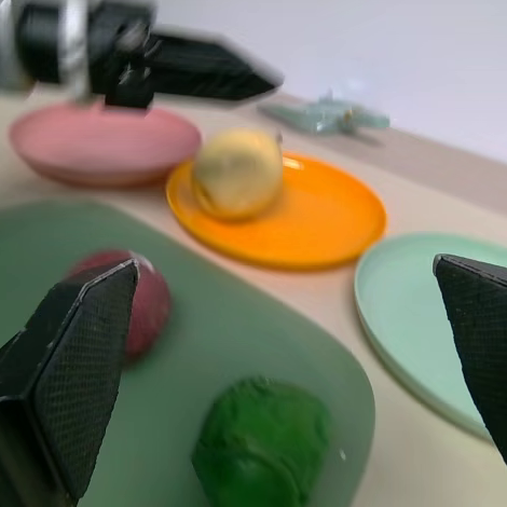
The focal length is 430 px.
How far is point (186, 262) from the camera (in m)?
0.31
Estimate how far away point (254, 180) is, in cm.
32.6
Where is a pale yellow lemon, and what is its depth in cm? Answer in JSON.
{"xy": [236, 173], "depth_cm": 32.7}
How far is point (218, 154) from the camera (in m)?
0.34
